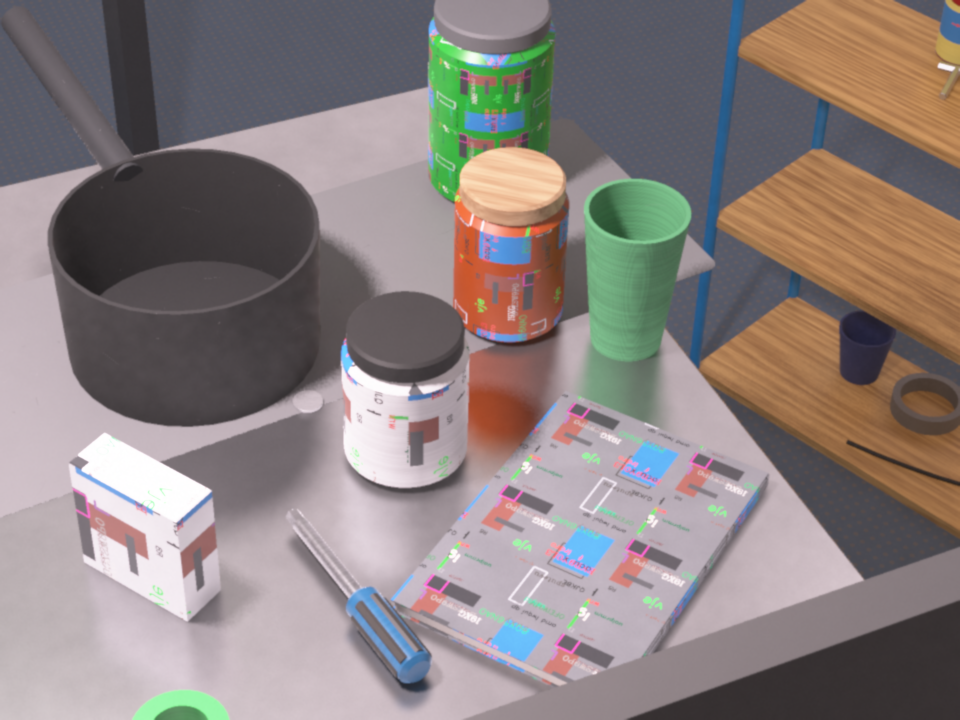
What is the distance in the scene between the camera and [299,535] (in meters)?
1.184

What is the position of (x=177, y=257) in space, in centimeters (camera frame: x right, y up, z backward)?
(-20.8, 7.0, -138.0)

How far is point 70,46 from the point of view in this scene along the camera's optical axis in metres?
3.297

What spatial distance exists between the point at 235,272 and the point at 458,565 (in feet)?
1.032

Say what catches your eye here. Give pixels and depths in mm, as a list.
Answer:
- cup (632, 266): 1260 mm
- jar (510, 244): 1272 mm

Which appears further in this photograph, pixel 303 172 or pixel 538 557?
pixel 303 172

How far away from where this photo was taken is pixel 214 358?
1231mm

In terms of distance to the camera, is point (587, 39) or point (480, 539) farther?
point (587, 39)

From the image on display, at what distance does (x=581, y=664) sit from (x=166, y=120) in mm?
2171

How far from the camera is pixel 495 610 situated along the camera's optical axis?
114.5cm

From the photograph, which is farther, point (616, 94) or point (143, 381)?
point (616, 94)

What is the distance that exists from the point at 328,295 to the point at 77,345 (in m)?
0.186

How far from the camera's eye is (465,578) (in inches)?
45.77

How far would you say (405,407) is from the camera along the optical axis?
1.179 meters

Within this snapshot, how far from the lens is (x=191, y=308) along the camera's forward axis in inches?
53.03

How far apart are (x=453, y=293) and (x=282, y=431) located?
159 millimetres

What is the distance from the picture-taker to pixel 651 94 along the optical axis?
3.229m

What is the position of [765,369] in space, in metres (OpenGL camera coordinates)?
(0.386, -0.013, -2.717)
